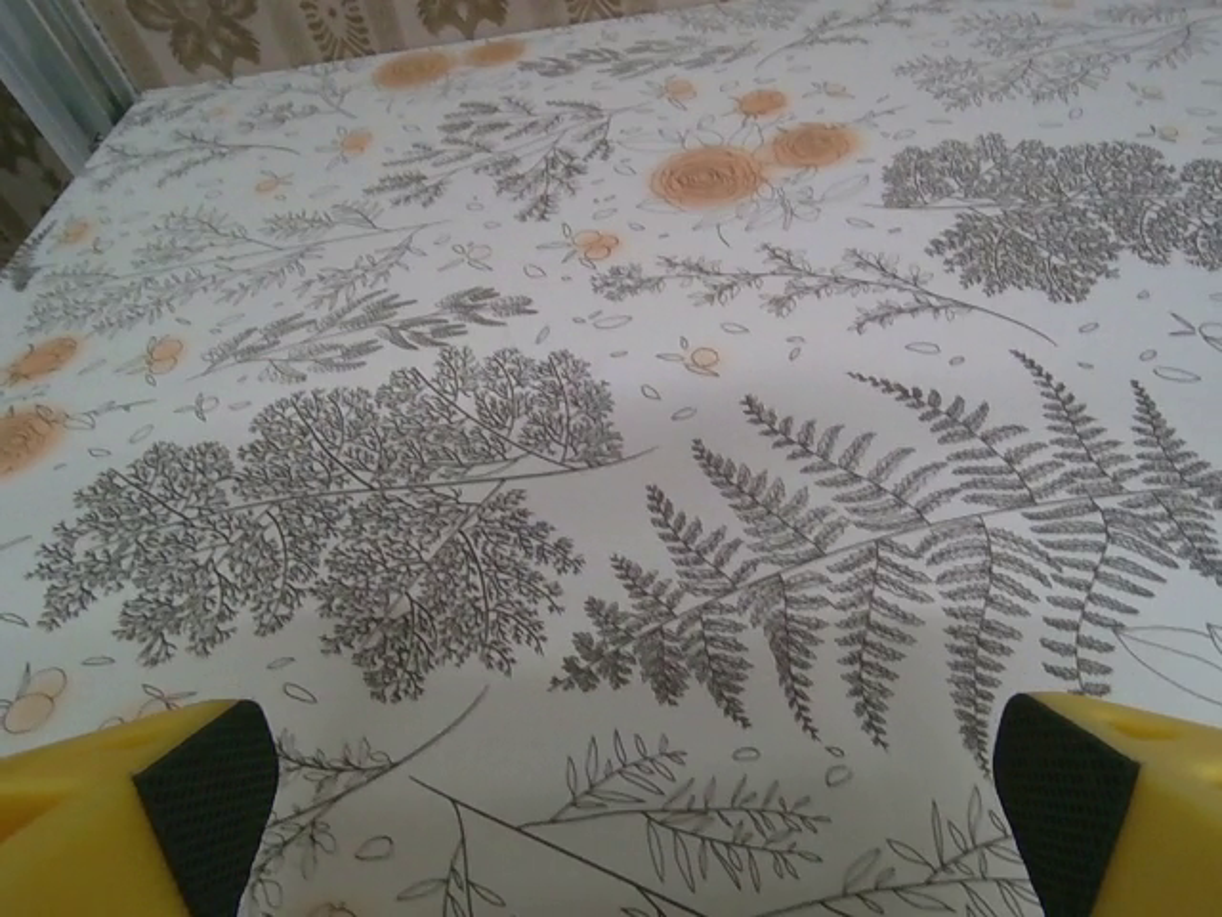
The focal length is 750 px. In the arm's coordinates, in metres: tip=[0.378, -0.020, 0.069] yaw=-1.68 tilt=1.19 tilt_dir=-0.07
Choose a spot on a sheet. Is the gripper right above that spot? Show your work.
Sheet: at (631, 421)
Going straight down, the gripper lands at: (665, 847)
Offset right in the picture: about -0.004 m
Offset up in the picture: about 0.103 m
Picture right, in the arm's axes = (cos(yaw), sin(yaw)) = (cos(-1.68), sin(-1.68)) = (-0.109, -0.994)
Picture up, in the arm's axes = (-sin(yaw), cos(yaw)) = (0.994, -0.109)
Move = offset right * picture right + offset up * picture up = -0.004 * (-0.109, -0.994) + 0.103 * (0.994, -0.109) = (0.103, -0.007) m
Goal = tip + move = (0.378, -0.020) + (0.103, -0.007) = (0.481, -0.027) m
Distance to move = sqrt(0.103^2 + (-0.007)^2) = 0.103 m
Lined up (within 0.02 m)? 0.103 >= 0.02, so no
